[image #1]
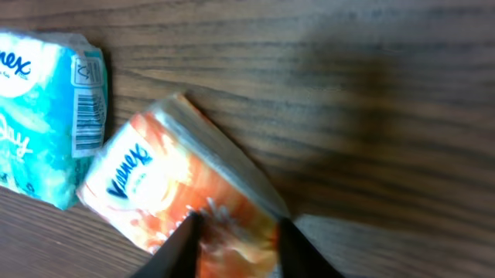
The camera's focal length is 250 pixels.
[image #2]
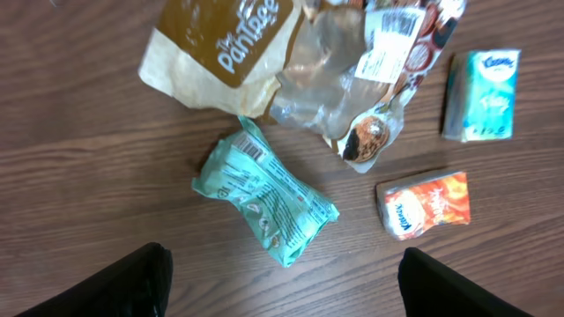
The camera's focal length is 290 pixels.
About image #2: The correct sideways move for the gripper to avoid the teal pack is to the left.
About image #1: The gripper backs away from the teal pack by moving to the right.
